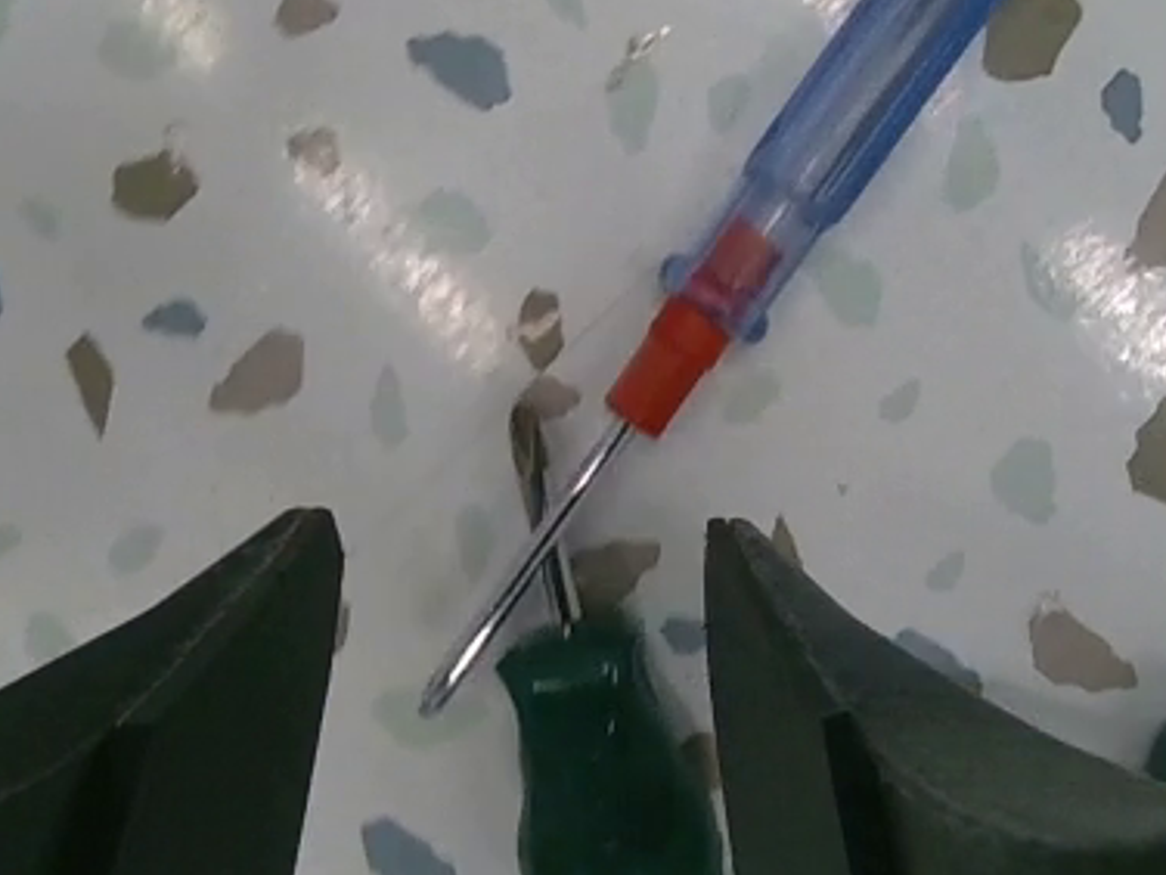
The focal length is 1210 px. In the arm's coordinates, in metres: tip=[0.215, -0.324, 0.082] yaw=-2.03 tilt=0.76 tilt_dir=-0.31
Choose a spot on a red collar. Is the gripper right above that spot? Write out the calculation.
Red collar: at (671, 364)
Going straight down, the gripper lands at: (588, 450)
Error right in the picture ≈ 0.015 m
Error up in the picture ≈ 0.017 m
Picture right, in the arm's axes = (cos(yaw), sin(yaw)) = (cos(-2.03), sin(-2.03)) = (-0.443, -0.896)
Picture up, in the arm's axes = (-sin(yaw), cos(yaw)) = (0.896, -0.443)
Move = error right · picture right + error up · picture up = 0.015 · (-0.443, -0.896) + 0.017 · (0.896, -0.443) = (0.009, -0.021) m
Goal = tip + move = (0.215, -0.324) + (0.009, -0.021) = (0.224, -0.345) m
Distance to move = √(0.009² + (-0.021)²) = 0.023 m
Lined up (within 0.02 m)? 0.023 ≥ 0.02, so no
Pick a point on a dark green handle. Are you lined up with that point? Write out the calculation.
Dark green handle: at (615, 817)
Going straight down, the gripper lands at: (588, 450)
Error right in the picture ≈ 0.007 m
Error up in the picture ≈ -0.055 m
Picture right, in the arm's axes = (cos(yaw), sin(yaw)) = (cos(-2.03), sin(-2.03)) = (-0.443, -0.896)
Picture up, in the arm's axes = (-sin(yaw), cos(yaw)) = (0.896, -0.443)
Move = error right · picture right + error up · picture up = 0.007 · (-0.443, -0.896) + (-0.055) · (0.896, -0.443) = (-0.052, 0.018) m
Goal = tip + move = (0.215, -0.324) + (-0.052, 0.018) = (0.163, -0.306) m
Distance to move = √((-0.052)² + 0.018²) = 0.055 m
Lined up (within 0.02 m)? 0.055 ≥ 0.02, so no
